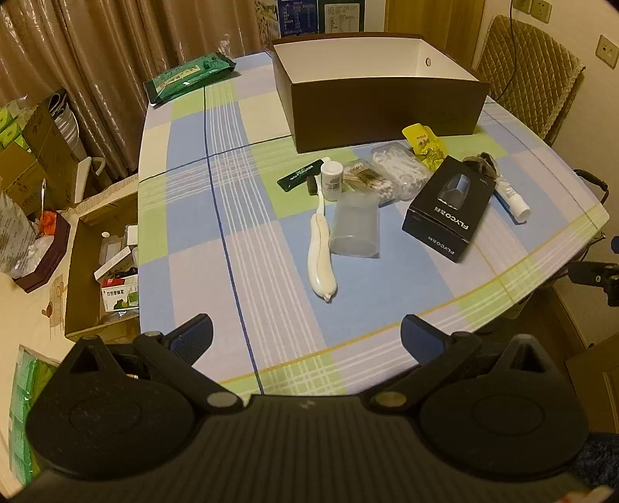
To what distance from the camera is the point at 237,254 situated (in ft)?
1.092

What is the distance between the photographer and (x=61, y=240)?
27.14 inches

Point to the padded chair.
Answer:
[530,77]

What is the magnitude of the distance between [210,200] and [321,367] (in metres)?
0.267

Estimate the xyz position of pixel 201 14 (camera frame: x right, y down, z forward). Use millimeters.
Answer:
(-561, -1243, 1075)

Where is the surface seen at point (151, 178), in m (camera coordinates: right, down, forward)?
(-0.260, -0.115, 0.421)

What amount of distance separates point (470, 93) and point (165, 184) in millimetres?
517

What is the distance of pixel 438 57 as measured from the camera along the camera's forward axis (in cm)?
45.7

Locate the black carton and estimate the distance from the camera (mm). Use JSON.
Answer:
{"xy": [445, 209], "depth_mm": 296}

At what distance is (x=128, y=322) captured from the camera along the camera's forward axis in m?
0.452

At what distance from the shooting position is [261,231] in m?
0.349

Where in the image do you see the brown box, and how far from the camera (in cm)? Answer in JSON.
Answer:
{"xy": [387, 105], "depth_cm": 37.8}

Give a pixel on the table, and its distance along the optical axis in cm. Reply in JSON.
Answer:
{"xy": [186, 217], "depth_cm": 37.1}

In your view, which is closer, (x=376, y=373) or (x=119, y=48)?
(x=376, y=373)

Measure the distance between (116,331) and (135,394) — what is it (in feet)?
1.766

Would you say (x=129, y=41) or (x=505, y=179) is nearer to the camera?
(x=505, y=179)

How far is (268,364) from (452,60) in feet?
1.960

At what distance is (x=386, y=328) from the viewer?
0.896 ft

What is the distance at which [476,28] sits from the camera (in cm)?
77.6

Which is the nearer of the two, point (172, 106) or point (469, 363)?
point (469, 363)

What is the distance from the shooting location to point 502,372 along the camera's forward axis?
0.062 metres
